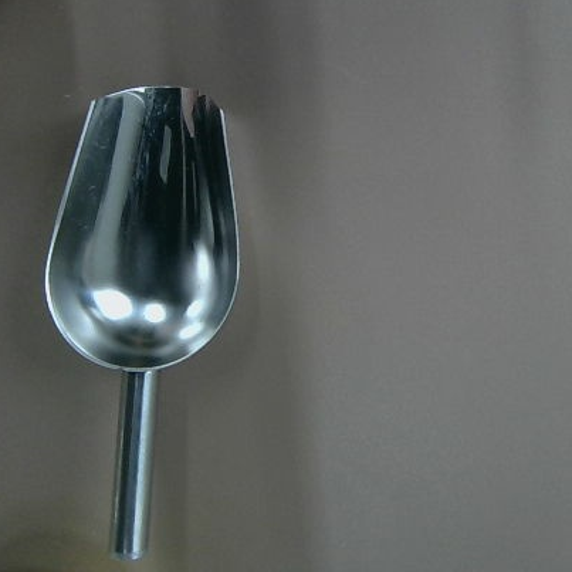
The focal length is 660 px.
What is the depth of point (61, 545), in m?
0.389
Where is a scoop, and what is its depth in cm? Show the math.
Pixel: (144, 246)
Endpoints: (46, 299), (214, 336)
Size in the image = √((214 - 46)² + (336 - 299)²) = 172 px
Physical size ≈ 8.7 cm
Distance from the camera = focal length · physical size / size in the image = 660 · 8.7 / 172 = 33.4 cm
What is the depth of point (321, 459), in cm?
38.0
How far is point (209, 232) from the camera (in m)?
0.346
